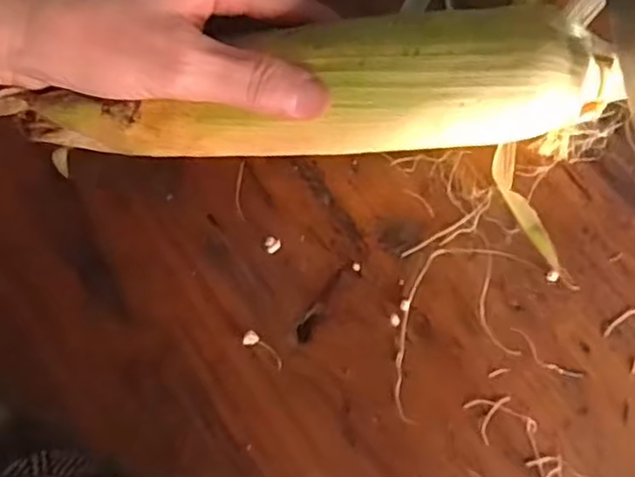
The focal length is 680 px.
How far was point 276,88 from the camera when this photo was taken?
0.254m

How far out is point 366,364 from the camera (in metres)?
0.316

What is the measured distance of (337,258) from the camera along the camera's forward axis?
323 millimetres

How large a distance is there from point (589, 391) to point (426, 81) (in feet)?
0.537

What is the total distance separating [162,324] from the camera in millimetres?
314

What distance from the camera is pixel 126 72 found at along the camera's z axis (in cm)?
24.1

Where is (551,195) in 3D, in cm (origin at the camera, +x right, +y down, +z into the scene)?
(11.5, -2.1, 33.5)

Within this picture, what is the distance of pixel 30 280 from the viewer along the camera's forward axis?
1.040ft

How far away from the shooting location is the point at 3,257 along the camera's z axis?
31.7 cm

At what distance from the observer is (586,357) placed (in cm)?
32.3

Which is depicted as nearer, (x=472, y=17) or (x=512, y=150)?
(x=472, y=17)

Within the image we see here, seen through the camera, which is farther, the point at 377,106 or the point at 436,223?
the point at 436,223

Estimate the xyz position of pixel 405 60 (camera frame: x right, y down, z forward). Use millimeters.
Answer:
(35, -72, 272)

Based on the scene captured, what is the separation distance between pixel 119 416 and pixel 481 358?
16.8 centimetres

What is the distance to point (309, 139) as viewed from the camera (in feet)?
0.932

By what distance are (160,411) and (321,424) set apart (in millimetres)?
74

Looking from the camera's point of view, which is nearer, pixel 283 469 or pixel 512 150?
pixel 283 469

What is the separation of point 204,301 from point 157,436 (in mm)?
64

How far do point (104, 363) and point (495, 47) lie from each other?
0.225 m

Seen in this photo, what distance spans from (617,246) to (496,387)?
9.2cm

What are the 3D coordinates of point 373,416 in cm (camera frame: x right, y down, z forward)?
(2.5, 8.1, 31.2)
